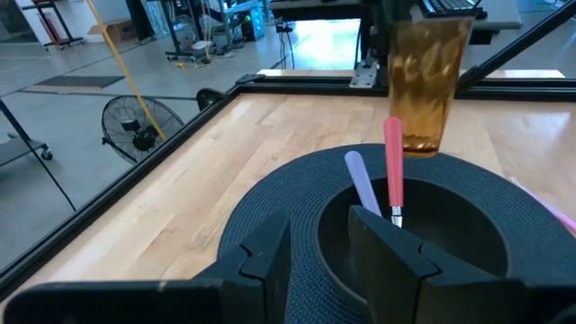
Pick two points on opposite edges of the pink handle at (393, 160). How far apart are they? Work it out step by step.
Actual size ≈ 9.1 cm
Edges: (392, 117), (396, 205)
Size in pixels = √((396 − 392)² + (205 − 117)²) = 88 px
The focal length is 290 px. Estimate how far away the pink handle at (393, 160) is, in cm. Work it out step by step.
Depth = focal length × actual size ÷ size in pixels = 290 × 9.1 ÷ 88 = 30.0 cm
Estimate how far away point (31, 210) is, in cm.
188.1
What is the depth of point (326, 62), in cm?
298.1
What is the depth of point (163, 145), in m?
0.547
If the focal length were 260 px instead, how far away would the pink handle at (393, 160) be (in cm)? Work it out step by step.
Depth = focal length × actual size ÷ size in pixels = 260 × 9.1 ÷ 88 = 26.9 cm
